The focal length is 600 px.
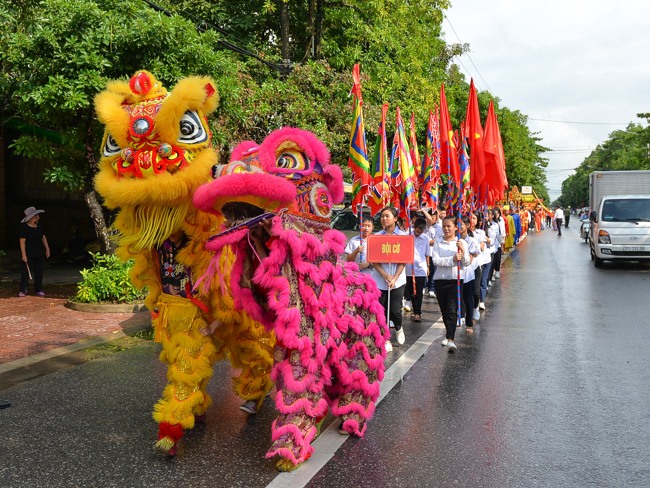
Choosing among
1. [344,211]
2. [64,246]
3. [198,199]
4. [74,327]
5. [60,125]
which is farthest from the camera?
[64,246]

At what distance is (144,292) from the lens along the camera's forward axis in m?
9.86

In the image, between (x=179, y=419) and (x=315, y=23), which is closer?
(x=179, y=419)

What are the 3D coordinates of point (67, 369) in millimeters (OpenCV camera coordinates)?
(-2826, 1375, 6416)

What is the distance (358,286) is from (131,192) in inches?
70.5

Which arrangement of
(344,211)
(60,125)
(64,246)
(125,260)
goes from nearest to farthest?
(125,260) → (60,125) → (344,211) → (64,246)

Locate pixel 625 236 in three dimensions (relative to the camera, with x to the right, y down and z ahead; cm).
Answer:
(811, -21, 1657)

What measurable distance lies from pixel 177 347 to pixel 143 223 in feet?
3.00

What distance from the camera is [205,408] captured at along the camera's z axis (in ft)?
14.2

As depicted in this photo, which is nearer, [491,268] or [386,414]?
[386,414]

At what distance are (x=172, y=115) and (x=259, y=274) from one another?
1.29 meters

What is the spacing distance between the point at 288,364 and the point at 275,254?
71cm

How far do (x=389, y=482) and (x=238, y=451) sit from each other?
3.56 feet

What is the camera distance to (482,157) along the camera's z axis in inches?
577

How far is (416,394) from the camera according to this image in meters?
5.60

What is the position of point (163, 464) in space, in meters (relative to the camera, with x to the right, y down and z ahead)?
(-1.08, 1.47, 3.94)

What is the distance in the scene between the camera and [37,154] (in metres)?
9.88

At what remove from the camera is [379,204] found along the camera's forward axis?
11.1 metres

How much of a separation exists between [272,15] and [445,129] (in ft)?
18.9

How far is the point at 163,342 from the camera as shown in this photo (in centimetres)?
417

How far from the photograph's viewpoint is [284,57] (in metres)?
14.8

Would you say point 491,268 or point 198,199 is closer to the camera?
point 198,199

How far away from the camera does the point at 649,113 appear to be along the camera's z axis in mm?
49494
